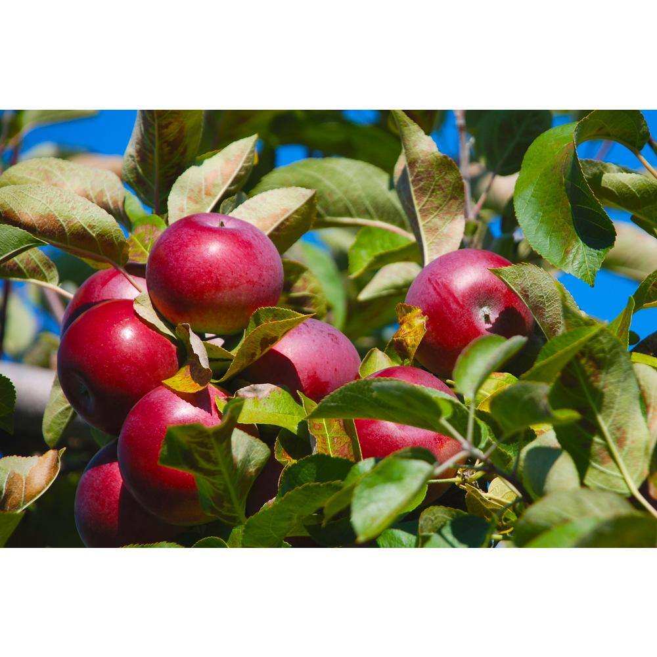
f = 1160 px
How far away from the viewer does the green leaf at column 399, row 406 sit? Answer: It's roughly 49.8 cm from the lens.
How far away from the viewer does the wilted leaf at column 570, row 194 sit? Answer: It's roughly 61.3 cm from the lens.
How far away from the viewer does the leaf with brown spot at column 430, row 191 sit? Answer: It's roughly 73.6 cm from the lens.
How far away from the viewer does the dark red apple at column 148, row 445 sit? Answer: It's roughly 59.1 cm from the lens.
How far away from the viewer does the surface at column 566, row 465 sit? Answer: It's roughly 49.9 cm from the lens.
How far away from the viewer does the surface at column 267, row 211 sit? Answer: It's roughly 69.7 cm from the lens.
